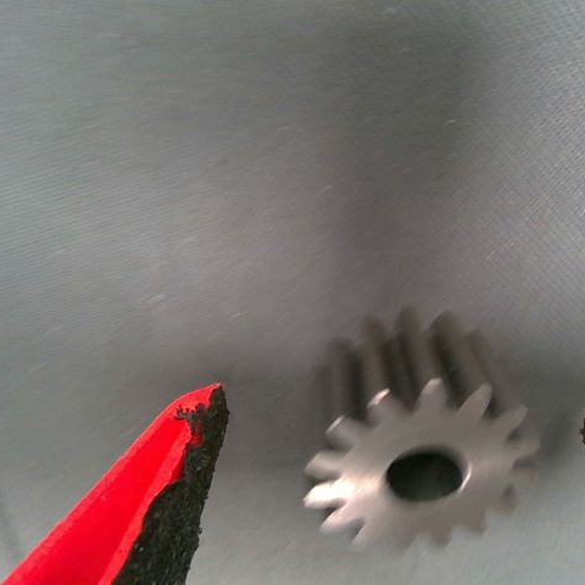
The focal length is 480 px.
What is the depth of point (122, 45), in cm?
7.5
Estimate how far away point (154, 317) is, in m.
0.098
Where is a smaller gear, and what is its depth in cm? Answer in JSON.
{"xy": [422, 457], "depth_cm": 8.6}
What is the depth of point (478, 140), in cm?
8.6
